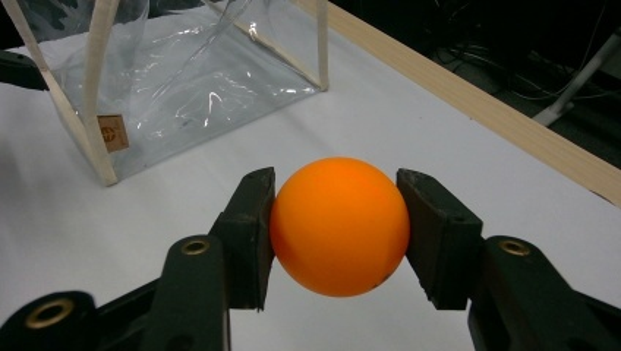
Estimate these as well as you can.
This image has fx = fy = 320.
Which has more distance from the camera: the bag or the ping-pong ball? the bag
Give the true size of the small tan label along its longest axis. 1.1 inches
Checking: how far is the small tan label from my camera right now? 10.0 inches
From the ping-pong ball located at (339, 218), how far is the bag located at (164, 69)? 14.9 inches
